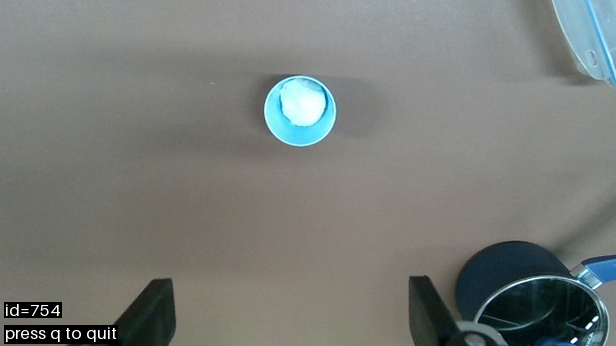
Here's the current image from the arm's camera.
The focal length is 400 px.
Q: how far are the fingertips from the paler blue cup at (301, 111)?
34.5cm
